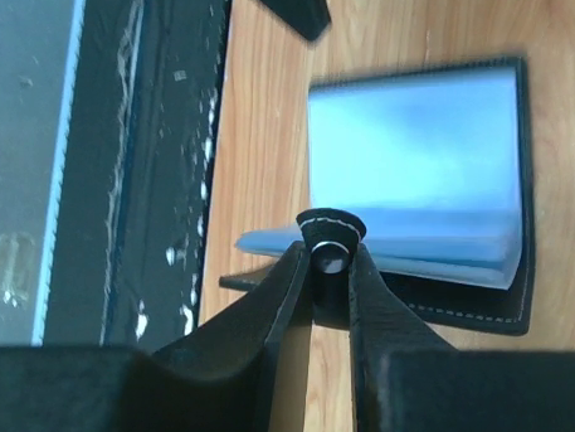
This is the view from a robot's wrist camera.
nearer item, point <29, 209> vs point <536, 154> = point <536, 154>
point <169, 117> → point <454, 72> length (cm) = 17
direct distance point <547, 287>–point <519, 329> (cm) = 2
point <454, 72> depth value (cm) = 23
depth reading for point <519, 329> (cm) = 21
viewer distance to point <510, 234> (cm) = 21
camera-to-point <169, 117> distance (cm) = 32
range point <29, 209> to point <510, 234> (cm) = 31
